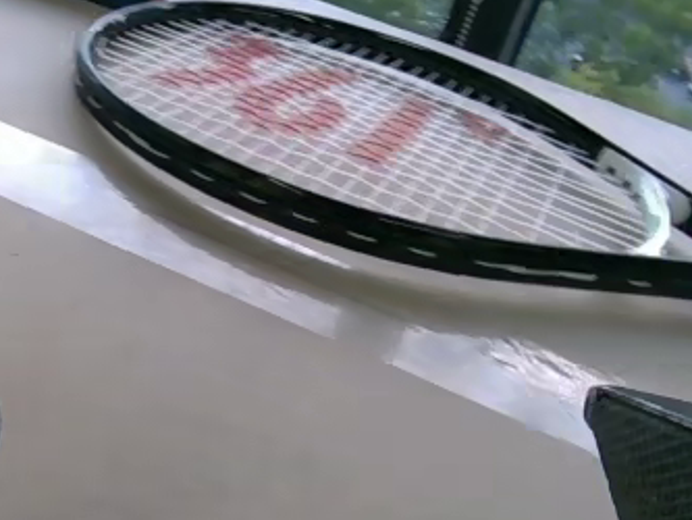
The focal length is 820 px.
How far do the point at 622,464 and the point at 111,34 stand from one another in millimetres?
442

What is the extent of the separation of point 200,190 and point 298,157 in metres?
0.068

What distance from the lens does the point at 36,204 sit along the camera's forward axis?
32.8 centimetres

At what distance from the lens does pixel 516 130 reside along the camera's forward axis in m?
0.509

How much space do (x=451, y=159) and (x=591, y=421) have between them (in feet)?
1.171

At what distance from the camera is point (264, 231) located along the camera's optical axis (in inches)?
14.00

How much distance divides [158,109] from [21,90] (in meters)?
0.071

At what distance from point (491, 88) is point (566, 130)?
0.058 metres

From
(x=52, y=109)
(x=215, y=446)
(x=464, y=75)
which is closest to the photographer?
(x=215, y=446)

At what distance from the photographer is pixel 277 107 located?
0.458 metres

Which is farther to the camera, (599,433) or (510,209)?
(510,209)

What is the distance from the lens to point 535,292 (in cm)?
37.0

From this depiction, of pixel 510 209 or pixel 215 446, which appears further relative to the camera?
pixel 510 209

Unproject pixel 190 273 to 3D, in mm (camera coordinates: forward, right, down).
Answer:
(318, -61, 5)

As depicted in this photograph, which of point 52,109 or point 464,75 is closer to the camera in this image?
point 52,109

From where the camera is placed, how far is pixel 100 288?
0.970 ft

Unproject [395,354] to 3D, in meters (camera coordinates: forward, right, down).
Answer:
(0.311, 0.018, 0.035)

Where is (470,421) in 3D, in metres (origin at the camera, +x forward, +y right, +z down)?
(0.291, 0.043, 0.056)

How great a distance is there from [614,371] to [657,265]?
0.210ft

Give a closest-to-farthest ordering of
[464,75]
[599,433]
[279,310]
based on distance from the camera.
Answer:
[599,433], [279,310], [464,75]

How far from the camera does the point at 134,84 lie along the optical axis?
43.8cm

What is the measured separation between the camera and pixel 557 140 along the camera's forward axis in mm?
500

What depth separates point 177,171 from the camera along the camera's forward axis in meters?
0.370
